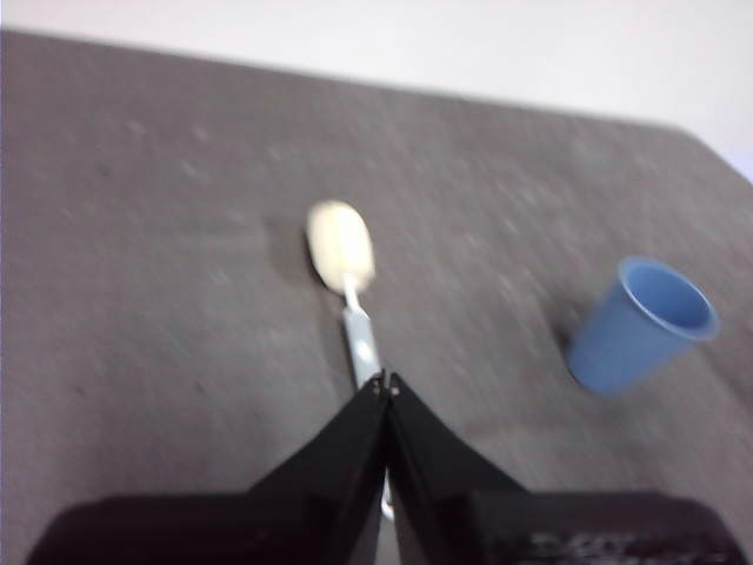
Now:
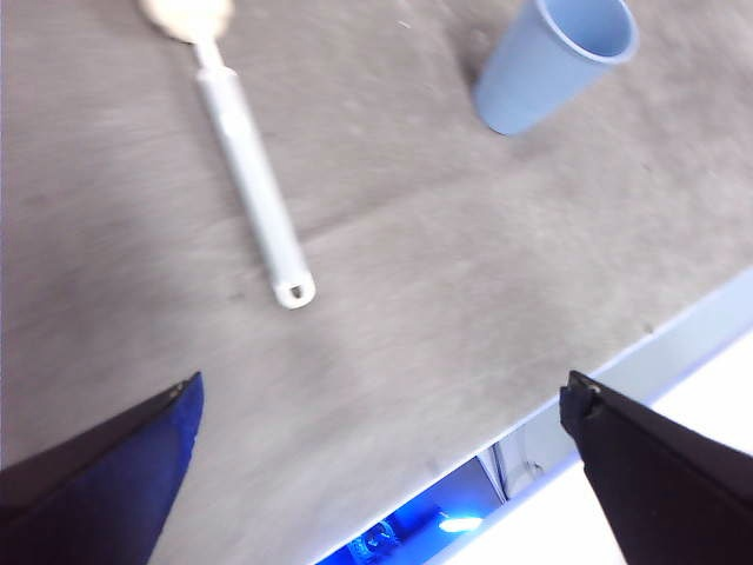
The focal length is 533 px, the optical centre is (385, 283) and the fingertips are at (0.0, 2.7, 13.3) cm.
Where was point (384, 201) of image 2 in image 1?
[480, 433]
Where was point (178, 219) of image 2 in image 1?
[306, 420]
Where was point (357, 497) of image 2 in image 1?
out of view
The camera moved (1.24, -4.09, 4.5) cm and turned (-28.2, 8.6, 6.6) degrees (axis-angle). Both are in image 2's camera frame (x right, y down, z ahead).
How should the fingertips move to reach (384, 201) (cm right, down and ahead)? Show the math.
In image 1: (480, 433)
Lens distortion: small
Corrected for the turn = (480, 433) rotated by (28.2, -8.6, -6.6) degrees = (398, 158)
Parallax in y = 158 − 201 = -43 px
Pixels from centre = 158 − 283 = -125 px
Depth = (focal length × move down − pixels from centre × move ahead) / parallax = (533 × (-4.09) − (-125) × 4.5) / (-43) = (-2179.97 − (-562.5)) / (-43) = -1617.47 / (-43) = 37.6 cm
Right of the camera = (x − centre x) × depth / focal length = (384 − 385) × 37.6 / 533 = -0.1 cm
Down from the camera = (y − centre y) × depth / focal length = (201 − 283) × 37.6 / 533 = -5.8 cm
From the fingertips = (right, down, depth) − fingertips = (-0.1, -5.8, 37.6) − (0.0, 2.7, 13.3) = (-0.1, -8.5, 24.3) cm
If I closed now, would that point be between the fingertips? no
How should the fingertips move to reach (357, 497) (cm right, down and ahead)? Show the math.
In image 1: out of view, so can't triangulate
Estimated depth ≈ 30.6 cm
Right of the camera = (x − centre x) × depth / focal length = (357 − 385) × 30.6 / 533 = -1.6 cm
Down from the camera = (y − centre y) × depth / focal length = (497 − 283) × 30.6 / 533 = 12.3 cm
From the fingertips = (right, down, depth) − fingertips = (-1.6, 12.3, 30.6) − (0.0, 2.7, 13.3) = (-1.6, 9.6, 17.3) cm
If I closed now, would that point be between the fingertips? no
